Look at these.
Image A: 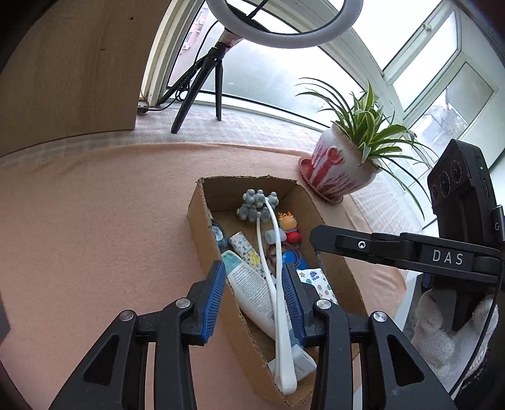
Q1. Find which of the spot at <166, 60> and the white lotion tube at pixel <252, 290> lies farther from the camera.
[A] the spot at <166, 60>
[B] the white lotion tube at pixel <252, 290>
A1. A

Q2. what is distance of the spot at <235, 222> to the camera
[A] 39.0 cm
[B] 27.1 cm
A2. B

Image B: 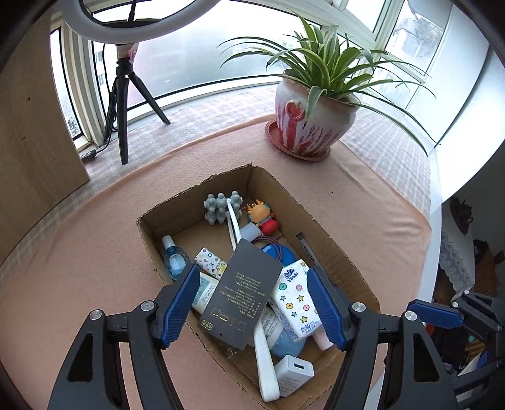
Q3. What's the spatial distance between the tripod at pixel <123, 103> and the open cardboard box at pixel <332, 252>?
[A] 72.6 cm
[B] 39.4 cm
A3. B

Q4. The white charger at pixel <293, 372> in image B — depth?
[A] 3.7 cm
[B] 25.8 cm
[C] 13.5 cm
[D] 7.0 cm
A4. C

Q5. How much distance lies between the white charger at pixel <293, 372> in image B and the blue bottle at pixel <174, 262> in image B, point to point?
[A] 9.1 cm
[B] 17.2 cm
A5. B

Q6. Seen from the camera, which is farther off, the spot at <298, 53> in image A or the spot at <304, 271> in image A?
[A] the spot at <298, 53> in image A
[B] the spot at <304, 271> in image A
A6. A

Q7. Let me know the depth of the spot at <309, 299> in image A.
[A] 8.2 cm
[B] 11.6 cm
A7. A

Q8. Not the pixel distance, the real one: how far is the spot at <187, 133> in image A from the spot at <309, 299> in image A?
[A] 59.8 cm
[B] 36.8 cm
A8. B

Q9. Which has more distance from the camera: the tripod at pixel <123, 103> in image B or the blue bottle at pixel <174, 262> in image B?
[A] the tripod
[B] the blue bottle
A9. A

